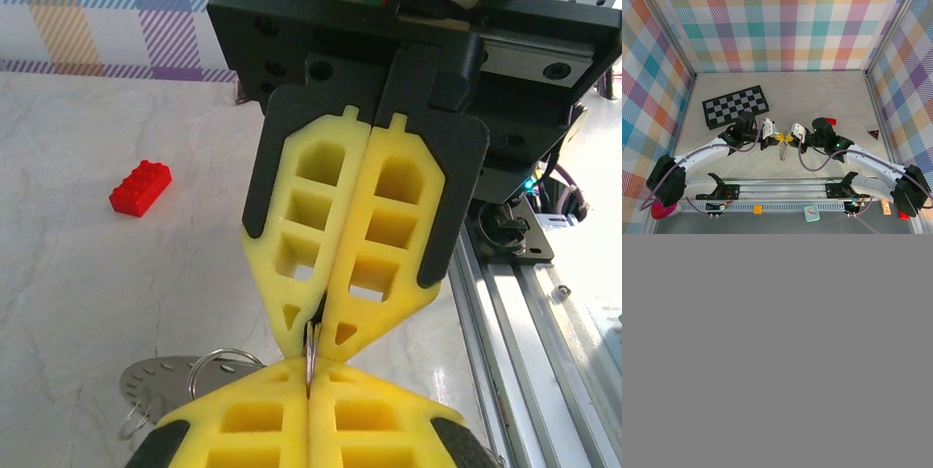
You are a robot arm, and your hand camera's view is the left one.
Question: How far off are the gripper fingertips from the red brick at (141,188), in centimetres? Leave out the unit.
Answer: 34.2

